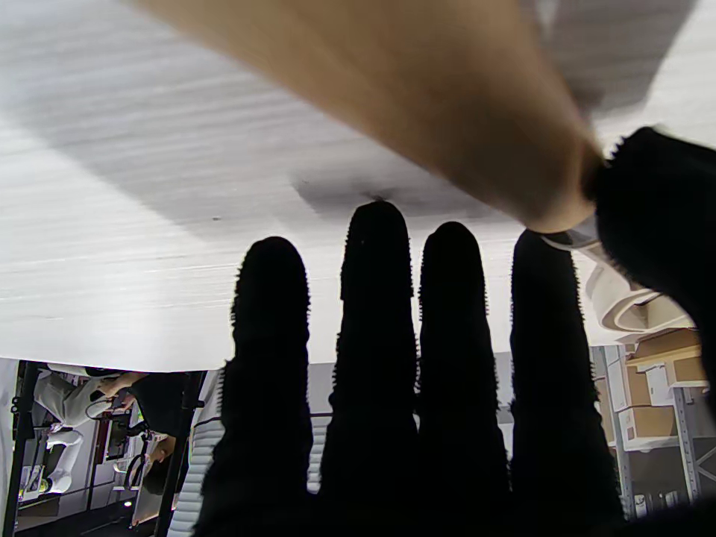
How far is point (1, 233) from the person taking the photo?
15.0 cm

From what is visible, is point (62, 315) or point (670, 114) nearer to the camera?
point (670, 114)

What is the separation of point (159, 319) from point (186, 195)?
20.3cm

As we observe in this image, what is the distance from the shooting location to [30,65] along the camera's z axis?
0.08 m

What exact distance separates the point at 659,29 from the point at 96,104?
0.12 metres

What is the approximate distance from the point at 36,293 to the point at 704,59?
0.959 ft

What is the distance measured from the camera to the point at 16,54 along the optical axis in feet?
0.25

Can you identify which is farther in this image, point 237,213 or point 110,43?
point 237,213

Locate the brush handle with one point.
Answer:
[453,97]

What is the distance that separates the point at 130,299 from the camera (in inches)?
9.62

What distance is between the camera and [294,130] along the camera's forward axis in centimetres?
9.9

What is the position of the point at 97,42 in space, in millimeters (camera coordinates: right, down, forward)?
(-47, -40, 74)

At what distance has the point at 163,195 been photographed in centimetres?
12.9

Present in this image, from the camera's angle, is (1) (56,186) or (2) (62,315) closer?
(1) (56,186)

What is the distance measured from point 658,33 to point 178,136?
106 mm

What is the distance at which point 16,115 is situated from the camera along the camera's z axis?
93 millimetres

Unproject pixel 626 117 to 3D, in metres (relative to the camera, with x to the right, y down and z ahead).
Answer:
(0.067, -0.038, 0.098)

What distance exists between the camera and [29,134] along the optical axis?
99 millimetres
